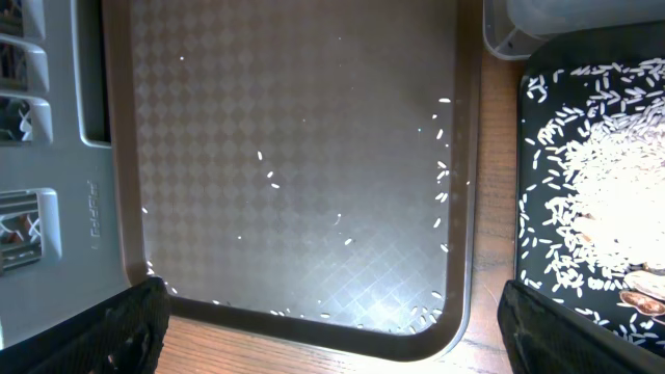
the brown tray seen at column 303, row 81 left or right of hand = left
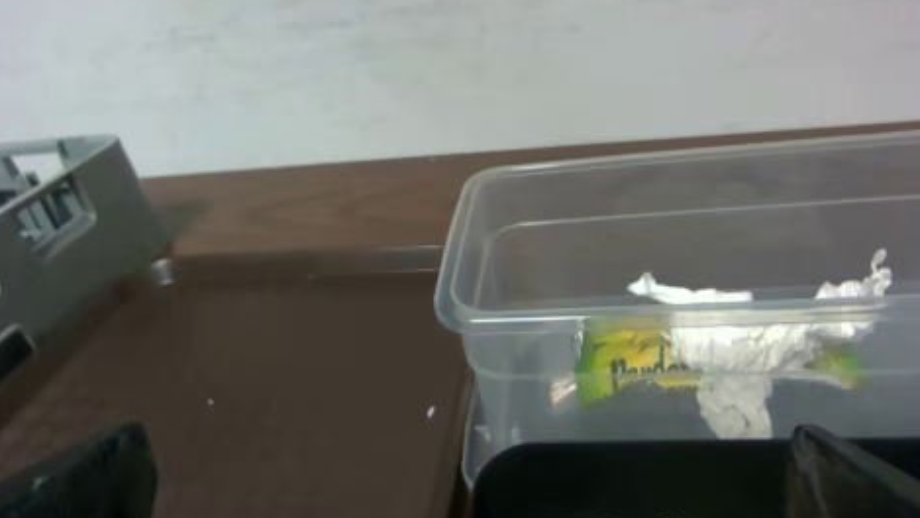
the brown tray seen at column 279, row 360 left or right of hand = left
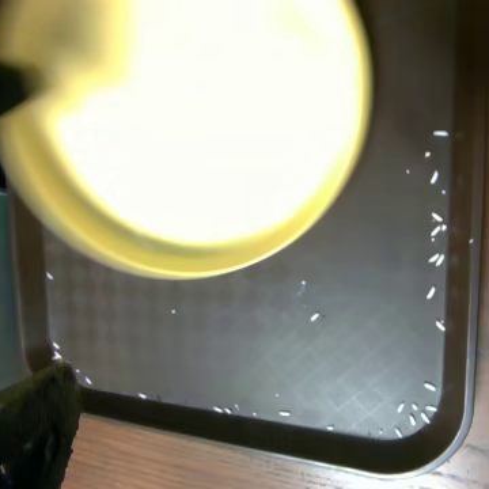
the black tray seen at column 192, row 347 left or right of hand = left
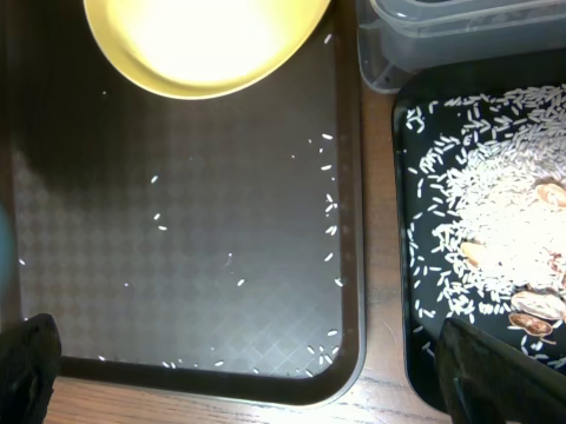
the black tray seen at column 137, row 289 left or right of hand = left
